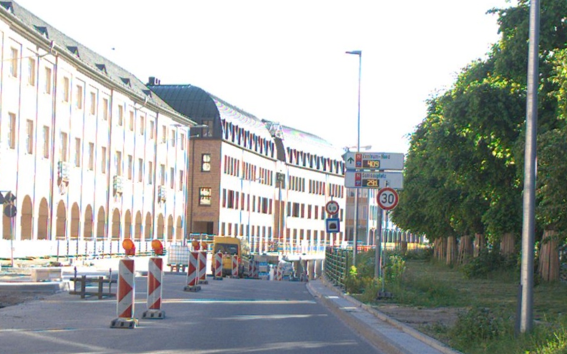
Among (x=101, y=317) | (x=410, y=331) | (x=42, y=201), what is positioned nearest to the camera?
(x=410, y=331)

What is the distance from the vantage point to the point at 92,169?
76.9m

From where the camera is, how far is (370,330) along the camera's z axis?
1775 cm

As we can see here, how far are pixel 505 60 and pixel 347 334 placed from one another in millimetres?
19579

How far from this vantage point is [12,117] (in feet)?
196

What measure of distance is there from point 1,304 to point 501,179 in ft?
84.7

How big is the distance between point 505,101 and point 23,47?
34983mm

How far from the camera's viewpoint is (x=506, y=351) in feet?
39.8

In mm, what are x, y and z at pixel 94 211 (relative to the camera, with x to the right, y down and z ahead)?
(-14440, 2554, 77176)

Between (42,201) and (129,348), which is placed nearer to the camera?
(129,348)

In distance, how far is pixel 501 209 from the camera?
42111 mm

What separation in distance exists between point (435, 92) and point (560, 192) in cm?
3524

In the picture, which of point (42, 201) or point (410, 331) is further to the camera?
point (42, 201)

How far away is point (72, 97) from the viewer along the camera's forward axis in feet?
233

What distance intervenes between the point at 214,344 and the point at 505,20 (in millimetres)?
24176

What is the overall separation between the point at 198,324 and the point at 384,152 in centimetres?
1353

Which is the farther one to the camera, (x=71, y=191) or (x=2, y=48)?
(x=71, y=191)

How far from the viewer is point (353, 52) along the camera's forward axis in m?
40.1

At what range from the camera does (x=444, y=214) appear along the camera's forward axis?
51524 millimetres

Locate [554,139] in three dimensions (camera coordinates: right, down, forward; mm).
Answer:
(7487, -968, 28231)

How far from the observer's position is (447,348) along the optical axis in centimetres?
1372

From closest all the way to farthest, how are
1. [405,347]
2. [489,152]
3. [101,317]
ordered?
[405,347] < [101,317] < [489,152]

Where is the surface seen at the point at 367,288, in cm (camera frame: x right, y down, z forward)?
(223, 281, 2660)
